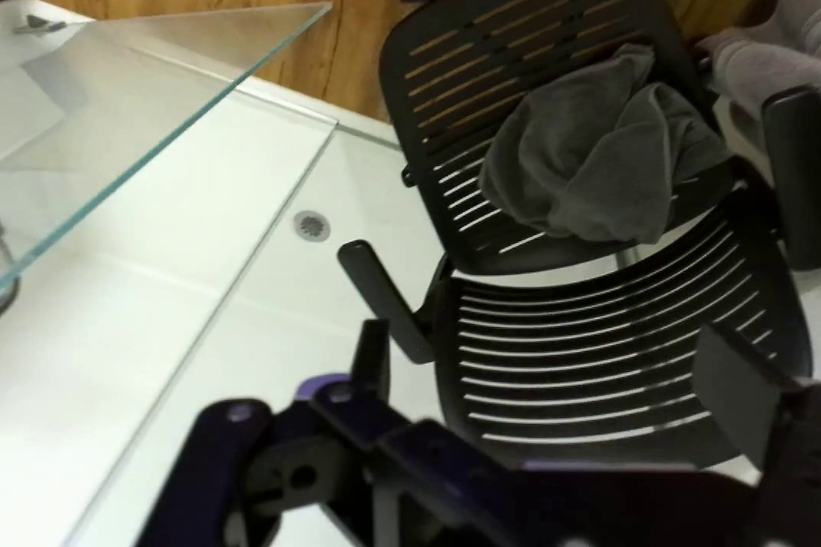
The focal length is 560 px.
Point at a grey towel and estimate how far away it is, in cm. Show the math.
Location: (604, 138)
Opposite edges: (531, 92), (669, 208)
Size in pixels = √((669 − 531)² + (208 − 92)²) = 180 px
True size ≈ 27.8 cm
Depth = focal length × true size / size in pixels = 560 × 27.8 / 180 = 86.5 cm
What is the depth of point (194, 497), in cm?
8.5
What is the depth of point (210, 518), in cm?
8.1
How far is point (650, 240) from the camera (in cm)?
80.9
